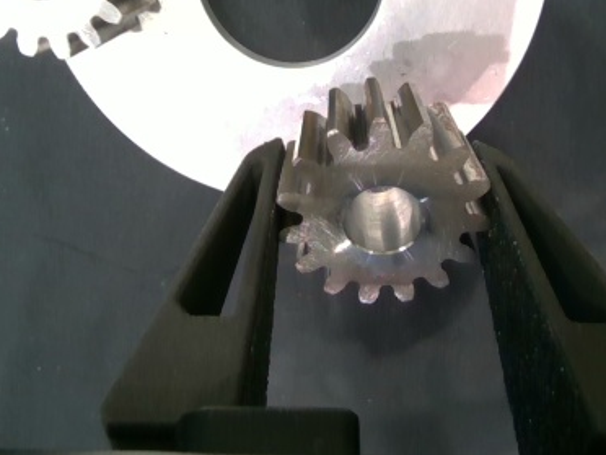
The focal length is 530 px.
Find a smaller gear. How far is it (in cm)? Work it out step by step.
Pixel: (383, 209)
Opposite edges: (360, 300), (411, 88)
Apparent size = sqrt((411 - 360)^2 + (300 - 88)^2) = 218 px
Actual size ≈ 4.7 cm
Depth = focal length * actual size / apparent size = 530 * 4.7 / 218 = 11.4 cm
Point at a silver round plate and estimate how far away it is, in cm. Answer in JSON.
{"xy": [463, 30], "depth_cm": 14.9}
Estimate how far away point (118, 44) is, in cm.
15.0
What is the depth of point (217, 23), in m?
0.150
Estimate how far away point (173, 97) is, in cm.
15.7
